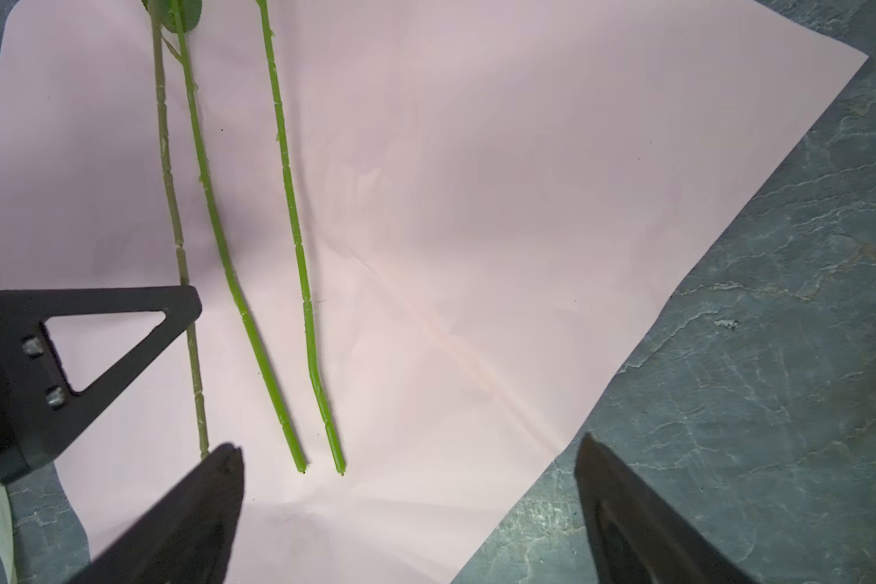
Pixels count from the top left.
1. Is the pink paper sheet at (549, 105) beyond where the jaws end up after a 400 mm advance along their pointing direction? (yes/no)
no
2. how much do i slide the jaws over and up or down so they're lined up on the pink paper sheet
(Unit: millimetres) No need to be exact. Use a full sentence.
90 mm to the right and 49 mm up should do it.
